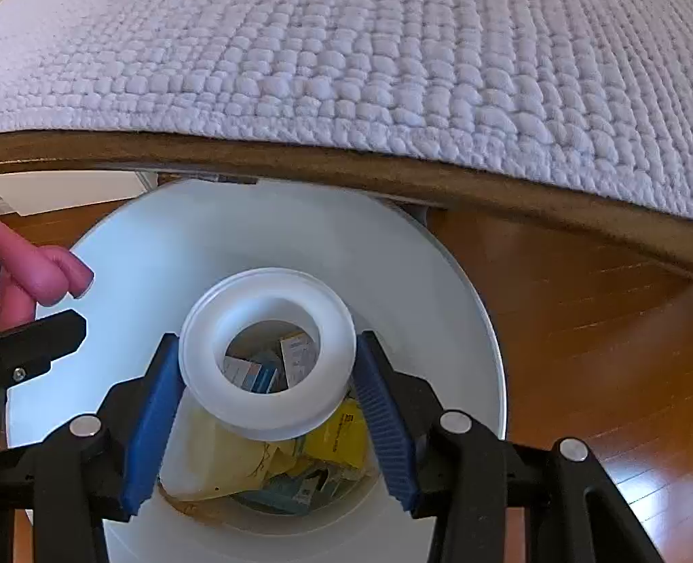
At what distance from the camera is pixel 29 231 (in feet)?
3.489

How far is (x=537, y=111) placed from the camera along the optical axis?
6.49 inches

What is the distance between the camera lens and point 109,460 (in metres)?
0.069

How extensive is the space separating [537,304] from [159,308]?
880 millimetres

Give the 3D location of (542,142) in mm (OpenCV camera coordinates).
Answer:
(85, -56, 158)

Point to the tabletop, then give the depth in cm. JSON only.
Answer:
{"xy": [359, 59], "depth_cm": 18.0}

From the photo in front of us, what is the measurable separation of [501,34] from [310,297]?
17.5 centimetres

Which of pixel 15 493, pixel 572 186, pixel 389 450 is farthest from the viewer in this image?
pixel 572 186

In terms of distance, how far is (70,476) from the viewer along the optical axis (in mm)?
58

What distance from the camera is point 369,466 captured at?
1.193 feet

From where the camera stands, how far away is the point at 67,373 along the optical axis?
0.689ft

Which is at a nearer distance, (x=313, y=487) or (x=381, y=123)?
(x=381, y=123)

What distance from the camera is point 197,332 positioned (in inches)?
4.79

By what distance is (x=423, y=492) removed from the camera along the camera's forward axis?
73 millimetres

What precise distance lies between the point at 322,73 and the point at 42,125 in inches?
6.36

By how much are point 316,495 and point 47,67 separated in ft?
1.444

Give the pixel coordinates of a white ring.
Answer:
[267, 362]

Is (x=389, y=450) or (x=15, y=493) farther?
(x=389, y=450)

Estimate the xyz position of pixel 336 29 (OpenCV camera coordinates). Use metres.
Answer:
(0.000, -0.131, 0.193)
